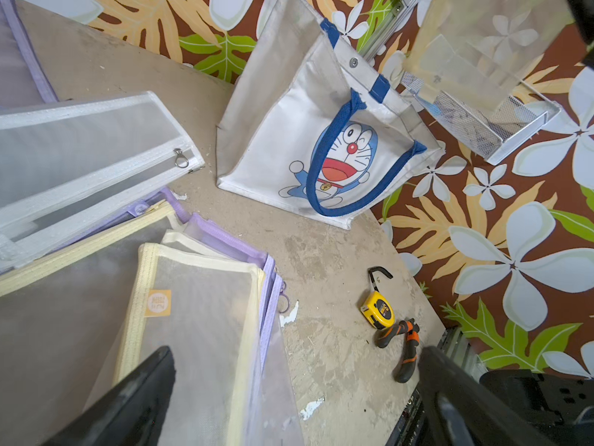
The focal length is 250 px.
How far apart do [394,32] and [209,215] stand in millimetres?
739

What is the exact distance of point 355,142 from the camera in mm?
384

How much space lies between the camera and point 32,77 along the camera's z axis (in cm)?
28.1

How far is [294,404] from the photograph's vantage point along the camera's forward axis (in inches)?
10.84

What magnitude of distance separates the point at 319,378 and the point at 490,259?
52.6cm

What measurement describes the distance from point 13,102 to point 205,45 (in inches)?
14.57

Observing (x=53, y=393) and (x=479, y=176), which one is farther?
(x=479, y=176)

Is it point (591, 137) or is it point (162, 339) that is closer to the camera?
point (162, 339)

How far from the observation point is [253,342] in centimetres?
25.3

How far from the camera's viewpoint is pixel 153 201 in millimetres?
288

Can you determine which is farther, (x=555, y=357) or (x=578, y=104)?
(x=555, y=357)

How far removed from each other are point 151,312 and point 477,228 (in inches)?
27.21

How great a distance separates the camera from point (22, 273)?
0.602ft

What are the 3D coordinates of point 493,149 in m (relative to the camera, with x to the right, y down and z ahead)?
(0.371, -0.129, 0.468)

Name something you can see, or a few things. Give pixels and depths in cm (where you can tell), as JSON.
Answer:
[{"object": "canvas bag", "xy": [281, 155], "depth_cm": 36.7}, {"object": "pencil pouch", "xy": [476, 58]}, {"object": "spare pouches", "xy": [193, 309], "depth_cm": 22.3}]

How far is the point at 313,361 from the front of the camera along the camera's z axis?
0.322m

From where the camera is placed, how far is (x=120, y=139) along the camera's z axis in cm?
26.8

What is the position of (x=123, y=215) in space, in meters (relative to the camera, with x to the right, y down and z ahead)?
(-0.178, -0.007, 0.257)
